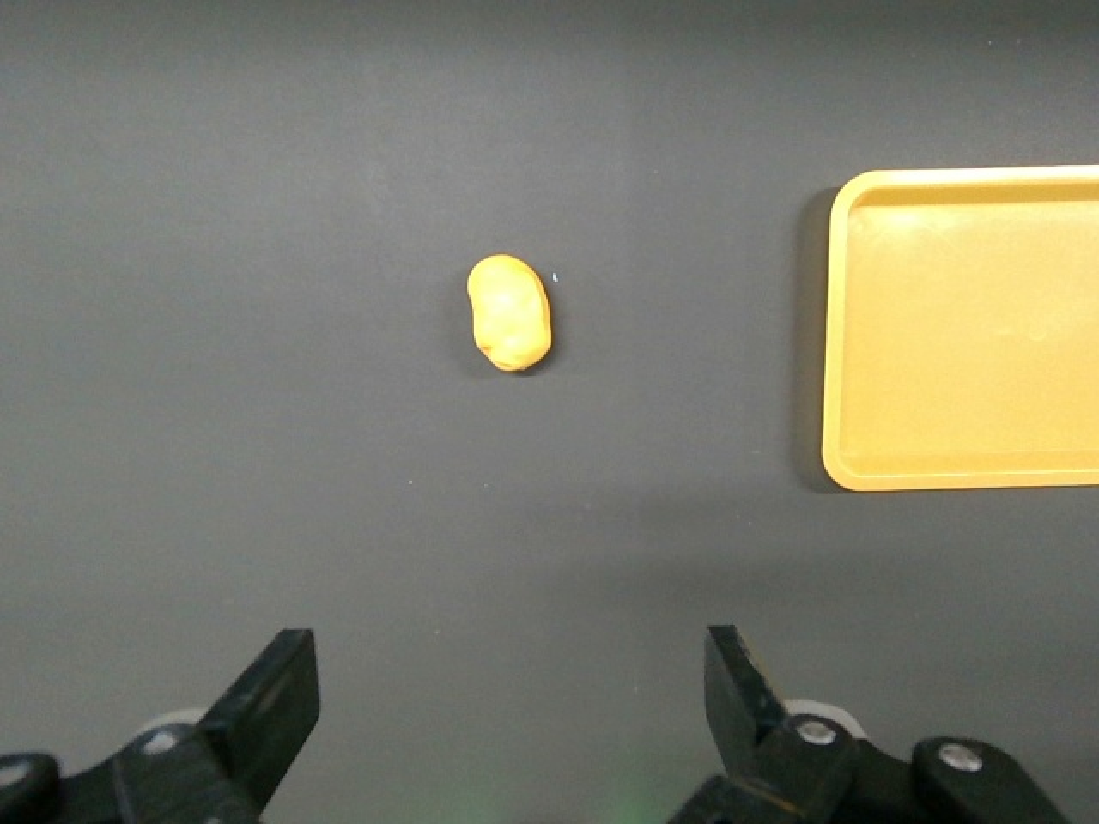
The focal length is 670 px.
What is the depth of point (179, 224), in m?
0.56
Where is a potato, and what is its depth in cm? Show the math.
Position in the image: (509, 301)
Edge pixels: (502, 255), (517, 369)
Span in pixels = sqrt((517 - 502)^2 + (369 - 255)^2) = 115 px
Actual span ≈ 9.1 cm
Depth = focal length * actual span / span in pixels = 670 * 9.1 / 115 = 53.0 cm
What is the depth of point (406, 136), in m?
0.55
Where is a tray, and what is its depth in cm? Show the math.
Position in the image: (964, 342)
Edge pixels: (960, 170), (960, 486)
Span in pixels = 486 - 170 = 316 px
Actual span ≈ 26.1 cm
Depth = focal length * actual span / span in pixels = 670 * 26.1 / 316 = 55.3 cm
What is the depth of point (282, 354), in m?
0.58
